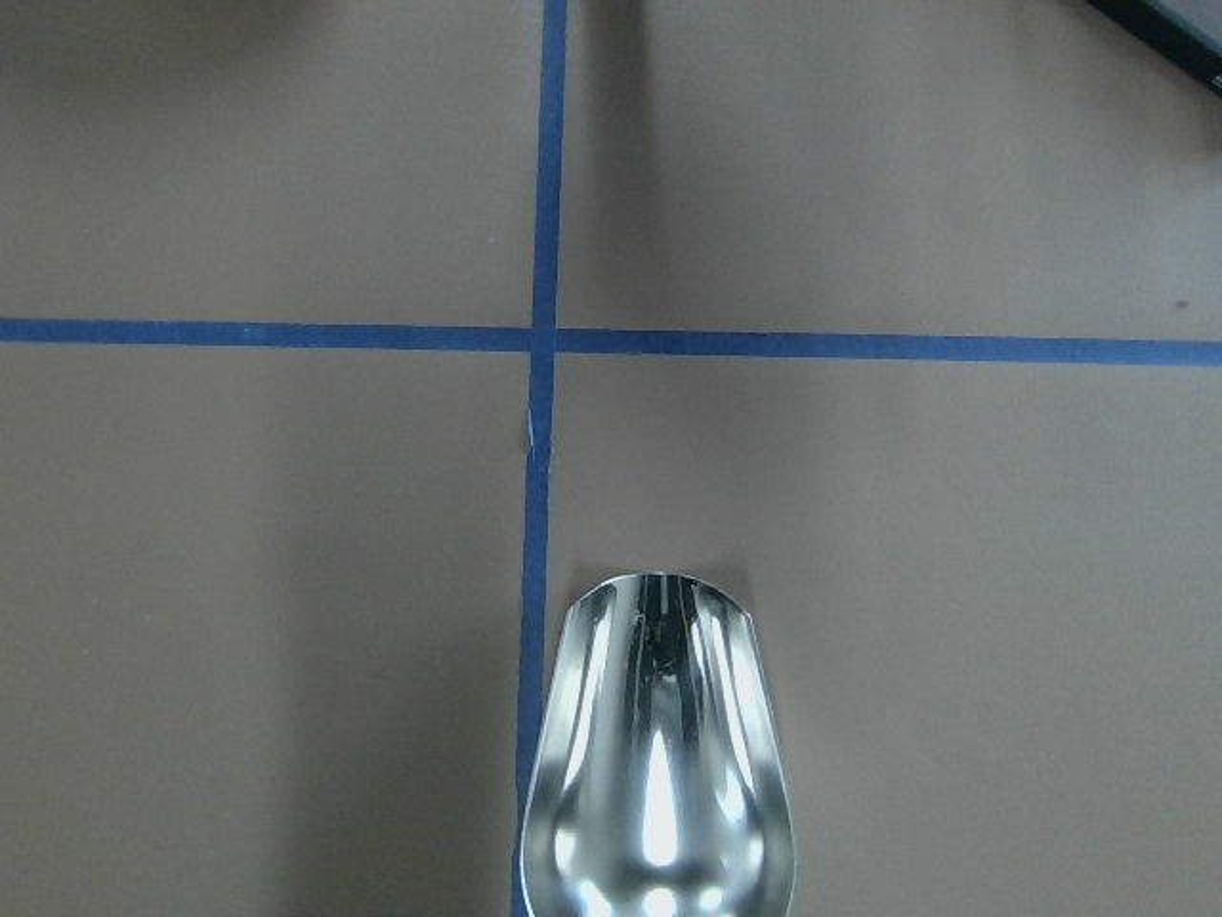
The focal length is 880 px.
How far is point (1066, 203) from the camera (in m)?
0.360
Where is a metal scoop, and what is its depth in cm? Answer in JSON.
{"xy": [653, 774], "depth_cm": 32.8}
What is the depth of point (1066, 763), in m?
0.348
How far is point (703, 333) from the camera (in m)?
0.361
